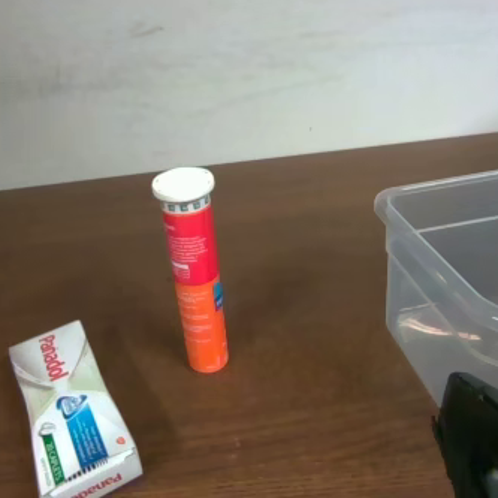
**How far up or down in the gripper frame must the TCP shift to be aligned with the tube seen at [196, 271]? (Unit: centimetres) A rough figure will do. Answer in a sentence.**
The up/down offset of the tube seen at [196, 271] from the tool axis, in gripper coordinates, is 7 cm down.

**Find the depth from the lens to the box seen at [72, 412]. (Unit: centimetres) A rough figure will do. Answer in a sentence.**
The camera is 27 cm from the box seen at [72, 412].

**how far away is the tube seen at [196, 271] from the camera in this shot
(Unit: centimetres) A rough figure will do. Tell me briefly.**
About 28 cm from the camera.

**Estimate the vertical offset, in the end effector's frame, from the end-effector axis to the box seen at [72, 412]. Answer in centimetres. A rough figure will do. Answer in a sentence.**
The up/down move of the end effector in its own frame that lines it up with the box seen at [72, 412] is 13 cm down.

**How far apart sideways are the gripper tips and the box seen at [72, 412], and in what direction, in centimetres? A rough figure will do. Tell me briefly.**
Just about 7 cm left.

